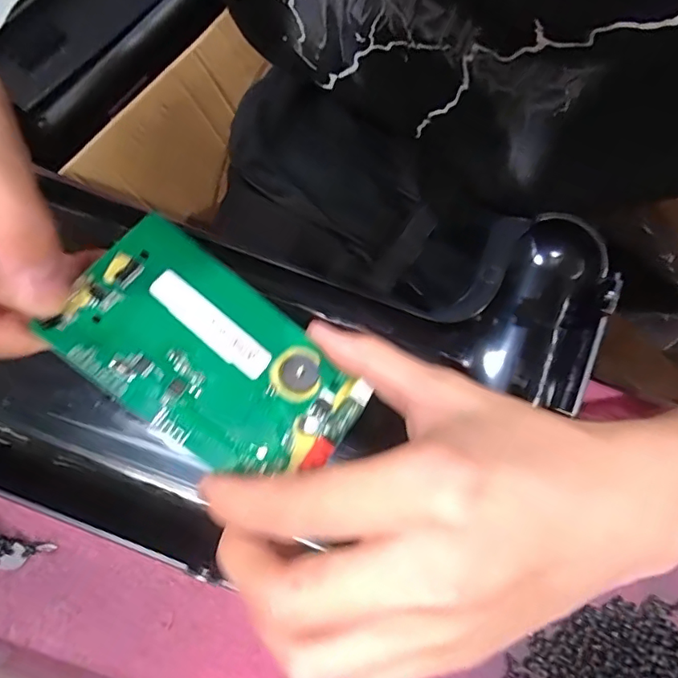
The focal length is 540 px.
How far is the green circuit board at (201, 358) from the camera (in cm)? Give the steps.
Endpoints: (90, 268), (328, 462)
Actual span ≈ 10.8 cm
Span in the image = √((328 - 90)² + (462 - 268)²) = 307 px
Distance = focal length · actual span / span in the image = 540 · 10.8 / 307 = 19.0 cm
